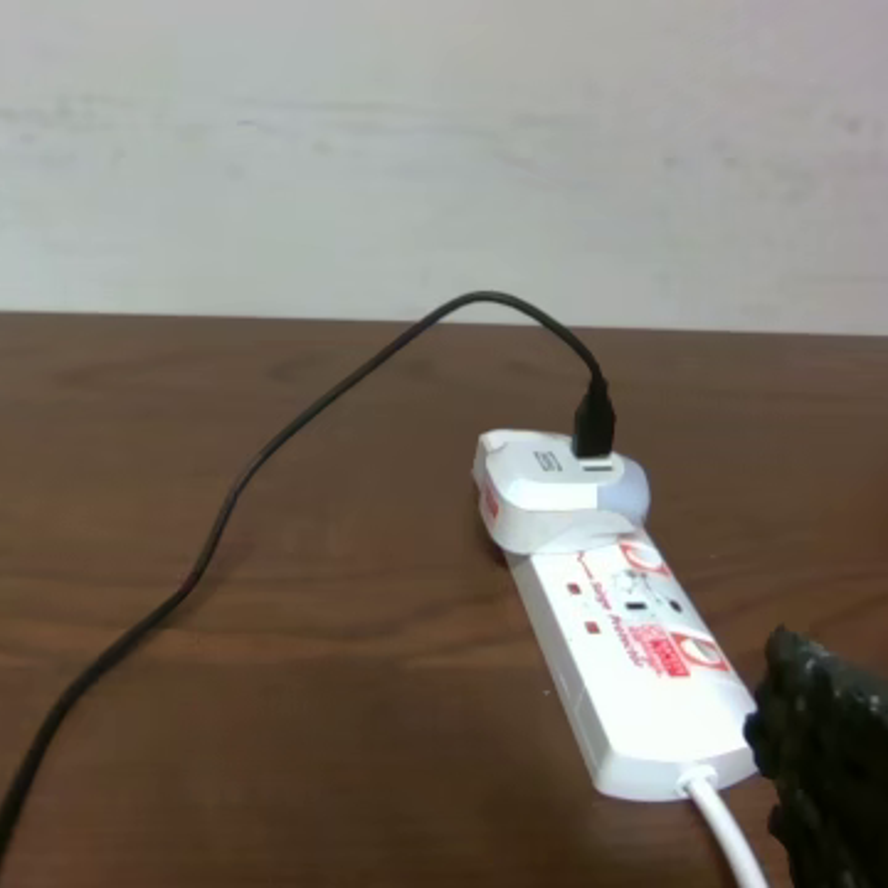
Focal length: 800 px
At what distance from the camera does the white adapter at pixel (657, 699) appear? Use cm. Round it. about 28 cm
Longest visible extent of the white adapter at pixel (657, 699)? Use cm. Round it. about 15 cm
